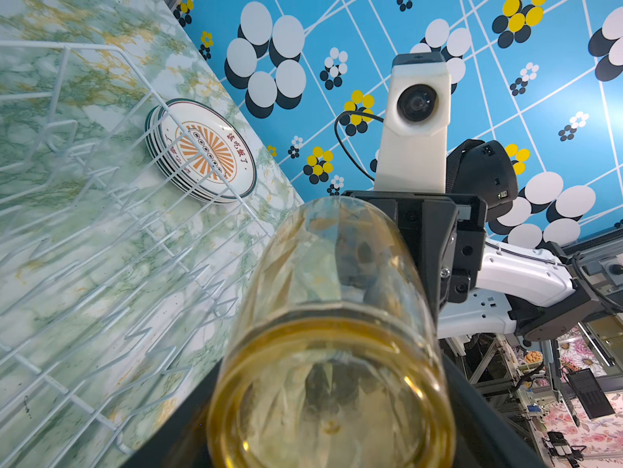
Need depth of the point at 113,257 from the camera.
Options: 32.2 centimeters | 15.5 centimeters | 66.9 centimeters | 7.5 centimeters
32.2 centimeters
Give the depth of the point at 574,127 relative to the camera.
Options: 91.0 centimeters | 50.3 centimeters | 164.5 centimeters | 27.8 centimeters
50.3 centimeters
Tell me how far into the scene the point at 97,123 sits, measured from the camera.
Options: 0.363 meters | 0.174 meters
0.363 meters
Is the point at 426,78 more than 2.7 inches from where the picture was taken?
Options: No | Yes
Yes
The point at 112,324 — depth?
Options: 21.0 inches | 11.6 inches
11.6 inches
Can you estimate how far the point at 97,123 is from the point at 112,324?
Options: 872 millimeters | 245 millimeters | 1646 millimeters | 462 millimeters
245 millimeters
